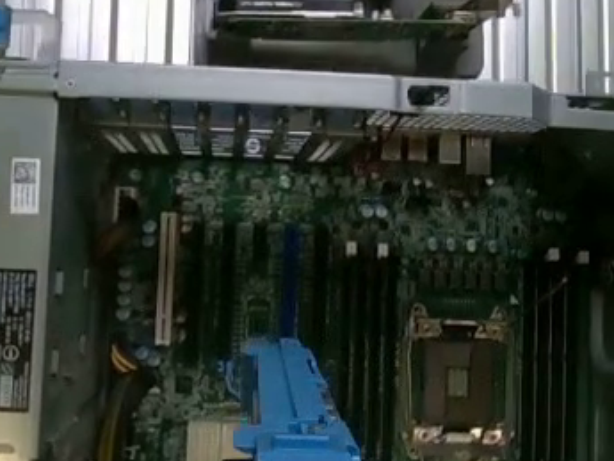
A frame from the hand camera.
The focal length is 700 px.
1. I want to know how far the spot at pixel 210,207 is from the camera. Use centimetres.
Maybe 46.7 centimetres.
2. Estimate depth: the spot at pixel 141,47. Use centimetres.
It's roughly 48.0 centimetres from the lens.
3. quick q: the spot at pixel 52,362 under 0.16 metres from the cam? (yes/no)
No.
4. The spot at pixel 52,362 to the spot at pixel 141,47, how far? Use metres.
Roughly 0.246 metres.
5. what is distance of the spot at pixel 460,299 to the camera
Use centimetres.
Close to 48.5 centimetres.
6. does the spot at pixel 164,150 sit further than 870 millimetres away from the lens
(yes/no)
No.
